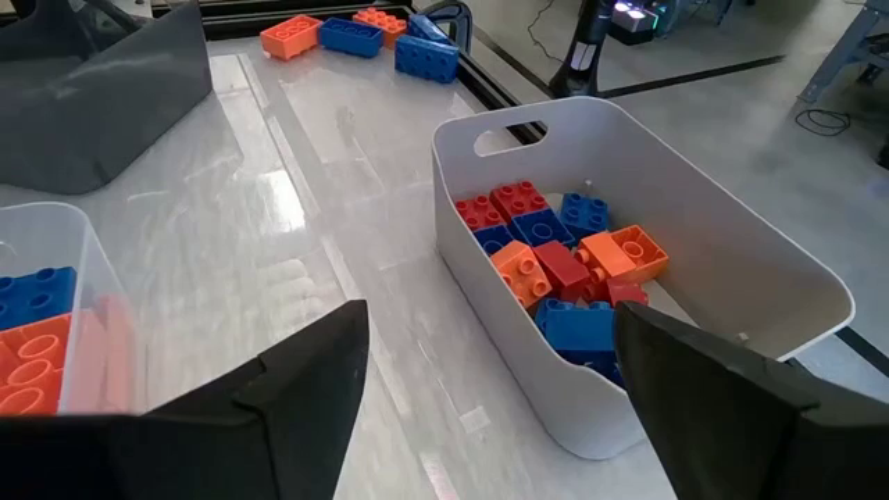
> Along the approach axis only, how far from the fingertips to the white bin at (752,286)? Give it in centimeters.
Roughly 12.4 centimeters.
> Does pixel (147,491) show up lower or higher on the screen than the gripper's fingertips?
Lower.
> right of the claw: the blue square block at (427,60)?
No.
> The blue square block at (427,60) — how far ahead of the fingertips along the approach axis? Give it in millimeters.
Roughly 400 millimeters.
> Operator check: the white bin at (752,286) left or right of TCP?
Right.
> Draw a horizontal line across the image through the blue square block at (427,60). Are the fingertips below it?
Yes.
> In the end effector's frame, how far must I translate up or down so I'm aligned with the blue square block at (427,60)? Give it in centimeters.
Up by 7.4 centimeters.
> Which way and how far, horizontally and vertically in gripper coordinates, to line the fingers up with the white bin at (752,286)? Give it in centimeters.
Right by 15.7 centimeters / down by 4.9 centimeters.
